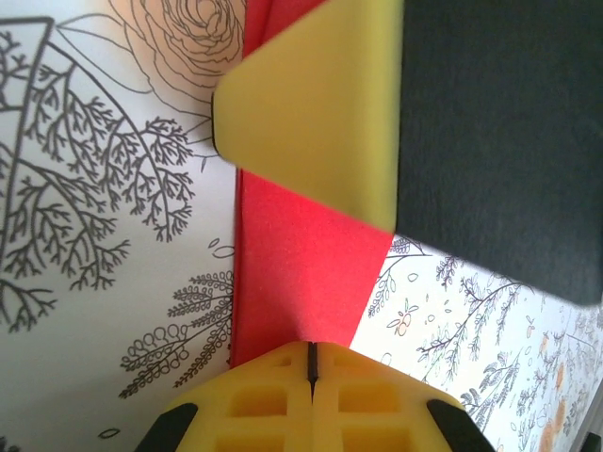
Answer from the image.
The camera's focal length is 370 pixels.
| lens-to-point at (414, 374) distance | 138 millimeters |
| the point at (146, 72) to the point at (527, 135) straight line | 63 millimeters |
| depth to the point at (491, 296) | 185 millimeters |
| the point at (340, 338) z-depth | 106 millimeters |
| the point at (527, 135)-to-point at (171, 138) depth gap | 25 millimeters |
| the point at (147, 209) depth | 68 millimeters |
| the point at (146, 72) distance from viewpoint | 67 millimeters |
